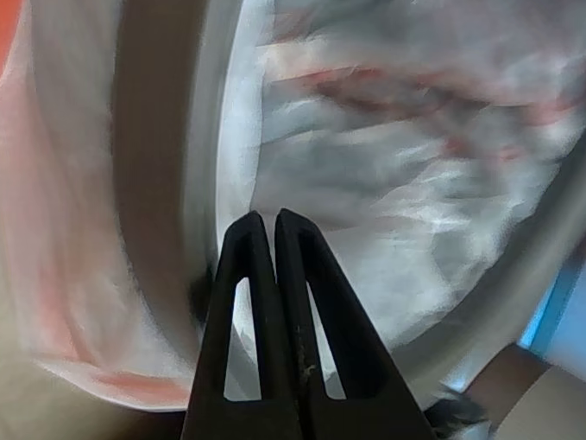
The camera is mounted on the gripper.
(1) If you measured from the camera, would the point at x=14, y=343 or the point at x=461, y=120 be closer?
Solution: The point at x=461, y=120.
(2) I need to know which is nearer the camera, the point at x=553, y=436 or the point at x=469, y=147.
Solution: The point at x=469, y=147.
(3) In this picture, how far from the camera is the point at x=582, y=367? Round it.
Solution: 56 inches.
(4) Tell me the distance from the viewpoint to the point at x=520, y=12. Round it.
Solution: 10 inches.
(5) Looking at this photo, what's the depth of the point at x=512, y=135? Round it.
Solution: 10 inches.
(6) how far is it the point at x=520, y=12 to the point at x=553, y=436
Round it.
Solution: 50 inches.
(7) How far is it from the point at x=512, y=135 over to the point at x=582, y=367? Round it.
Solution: 54 inches.
